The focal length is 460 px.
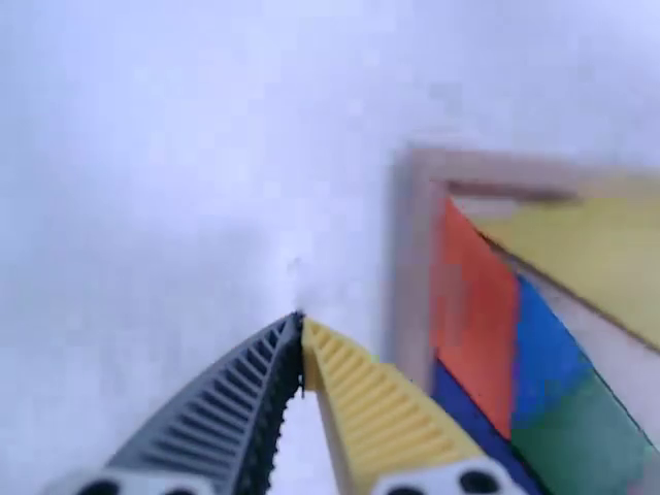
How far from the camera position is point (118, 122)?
0.553 feet

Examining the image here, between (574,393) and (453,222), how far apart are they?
72mm

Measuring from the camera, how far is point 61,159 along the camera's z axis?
0.549 ft

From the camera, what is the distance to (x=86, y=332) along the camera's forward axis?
17.0cm

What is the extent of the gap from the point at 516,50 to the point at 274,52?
8.6 cm

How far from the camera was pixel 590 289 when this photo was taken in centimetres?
16.9

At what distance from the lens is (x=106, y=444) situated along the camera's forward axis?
170 millimetres

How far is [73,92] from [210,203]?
0.06 metres

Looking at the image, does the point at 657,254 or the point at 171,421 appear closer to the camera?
the point at 171,421

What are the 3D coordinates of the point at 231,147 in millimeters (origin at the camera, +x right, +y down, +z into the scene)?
(-36, -38, 171)

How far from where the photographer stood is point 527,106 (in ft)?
0.54

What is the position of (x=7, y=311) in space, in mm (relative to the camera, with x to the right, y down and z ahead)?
(-116, 22, 168)

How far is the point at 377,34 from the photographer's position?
0.17m

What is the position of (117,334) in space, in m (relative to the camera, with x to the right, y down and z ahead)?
(-0.078, 0.031, 0.170)

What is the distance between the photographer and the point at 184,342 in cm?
17.2

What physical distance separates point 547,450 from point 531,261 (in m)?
0.07

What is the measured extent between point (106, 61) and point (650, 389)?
0.757ft

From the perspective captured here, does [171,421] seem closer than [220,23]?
Yes

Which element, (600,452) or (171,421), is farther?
(600,452)

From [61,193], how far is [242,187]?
0.06 m

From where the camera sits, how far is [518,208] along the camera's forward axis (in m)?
0.17
